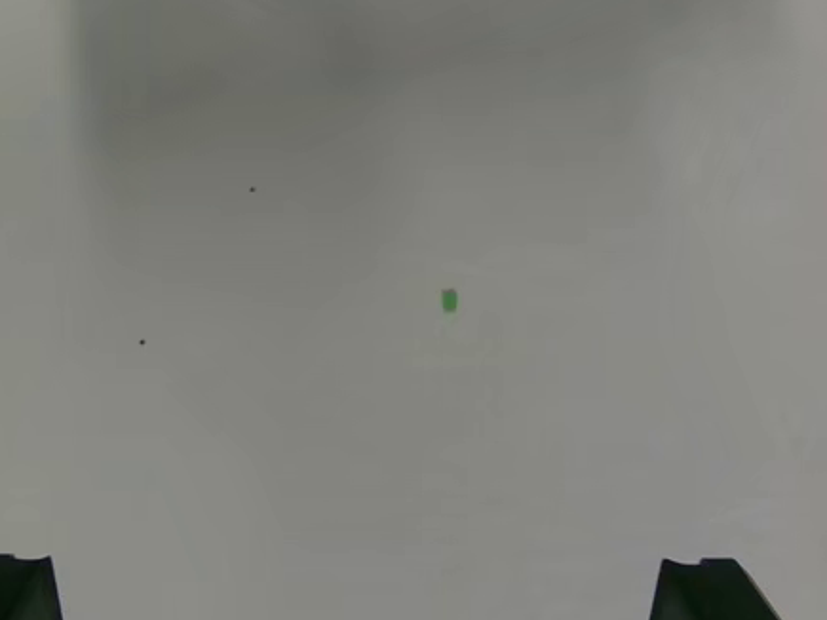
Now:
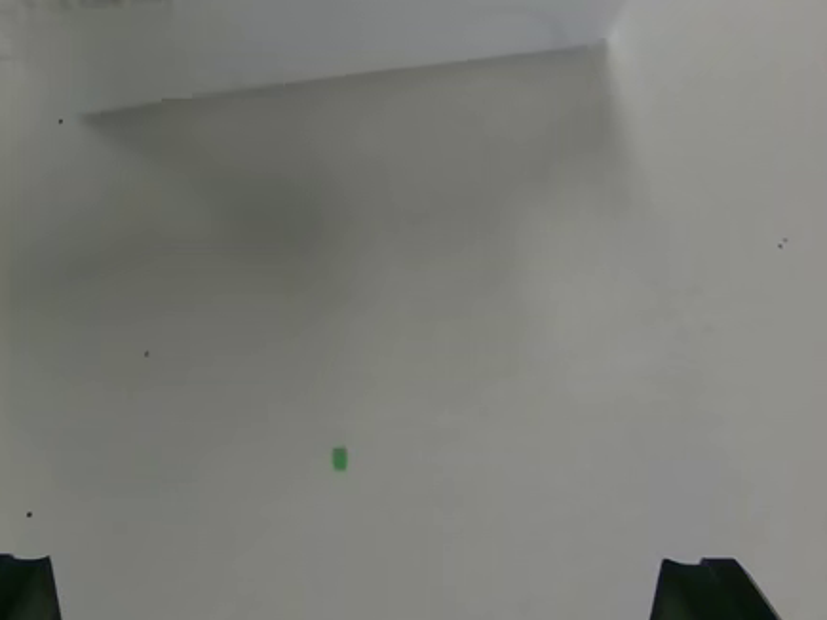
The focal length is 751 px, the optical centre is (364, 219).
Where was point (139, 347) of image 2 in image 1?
[244, 180]
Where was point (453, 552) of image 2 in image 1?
[561, 395]
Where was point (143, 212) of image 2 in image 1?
[244, 39]
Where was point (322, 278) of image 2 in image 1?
[433, 114]
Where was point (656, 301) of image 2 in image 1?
[798, 150]
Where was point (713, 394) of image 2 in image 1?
out of view
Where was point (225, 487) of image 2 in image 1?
[332, 322]
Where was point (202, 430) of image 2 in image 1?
[309, 266]
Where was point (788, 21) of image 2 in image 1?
out of view
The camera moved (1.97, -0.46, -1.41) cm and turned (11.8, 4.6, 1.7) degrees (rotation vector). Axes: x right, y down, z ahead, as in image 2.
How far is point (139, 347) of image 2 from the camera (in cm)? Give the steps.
Same point in image 1: (244, 180)
Lens distortion: small
With the camera's turn undone = (244, 180) rotated by (-11.8, -4.6, -1.7) degrees = (181, 341)
Disparity in x = 181 − 139 = 42 px
Pixels from centre = 181 − 364 = -183 px
Depth = (focal length × move right − pixels from centre × move ahead) / disparity = (751 × 1.97 − (-183) × (-1.41)) / 42 = (1479.47 − 258.03) / 42 = 1221.44 / 42 = 29.1 cm
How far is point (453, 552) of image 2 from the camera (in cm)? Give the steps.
Same point in image 1: (561, 395)
Lens distortion: small
With the camera's turn undone = (561, 395) rotated by (-11.8, -4.6, -1.7) degrees = (517, 558)
Disparity in x = 517 − 453 = 64 px
Pixels from centre = 517 − 364 = 153 px
Depth = (focal length × move right − pixels from centre × move ahead) / disparity = (751 × 1.97 − 153 × (-1.41)) / 64 = (1479.47 − (-215.73)) / 64 = 1695.2 / 64 = 26.5 cm
